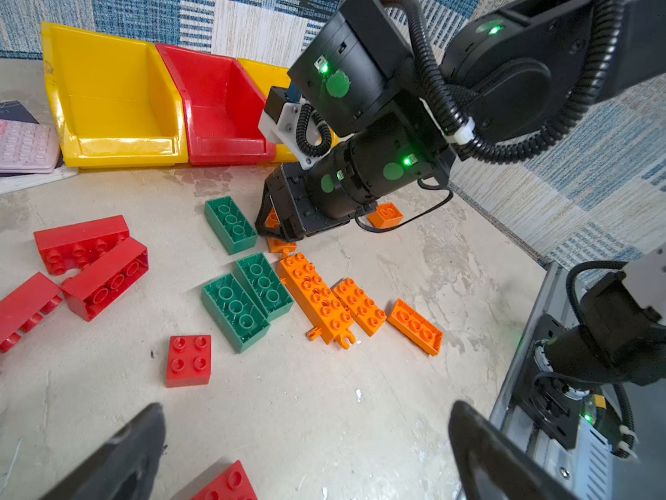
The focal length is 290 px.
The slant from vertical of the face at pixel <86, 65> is 2°.
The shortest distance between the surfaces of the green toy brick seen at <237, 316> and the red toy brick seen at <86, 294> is 6 centimeters.
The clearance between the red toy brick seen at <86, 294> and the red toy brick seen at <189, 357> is 6 centimeters.
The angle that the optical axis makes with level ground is 41°.
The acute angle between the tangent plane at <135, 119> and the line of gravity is 87°.
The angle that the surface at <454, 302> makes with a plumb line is 90°.
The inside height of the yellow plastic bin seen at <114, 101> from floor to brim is 8 centimeters.
